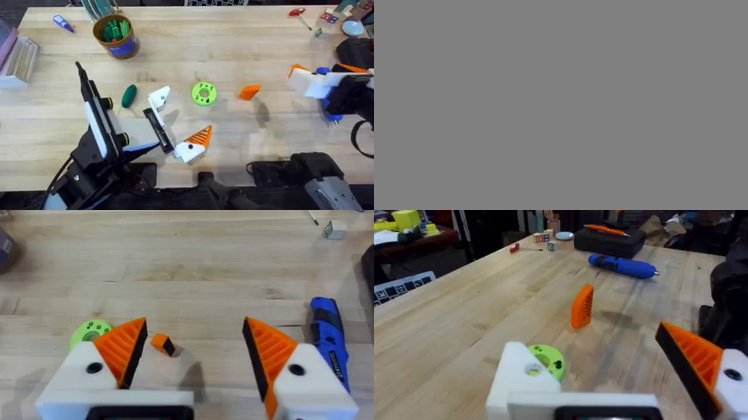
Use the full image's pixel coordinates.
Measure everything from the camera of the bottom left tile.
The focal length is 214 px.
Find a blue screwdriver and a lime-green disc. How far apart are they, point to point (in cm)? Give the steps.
Blue screwdriver: pixel (329, 341), depth ≈ 37.6 cm
Lime-green disc: pixel (90, 332), depth ≈ 43.5 cm
Offset across the image ≈ 44.8 cm
Depth offset = 43.5 - 37.6 = 5.9 cm
Straight-line distance = √(offset across the image² + depth offset²) = √(44.8² + 5.9²) = 45.2 cm
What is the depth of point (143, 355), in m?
0.424
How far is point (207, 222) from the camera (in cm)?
55.5
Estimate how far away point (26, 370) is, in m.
0.432
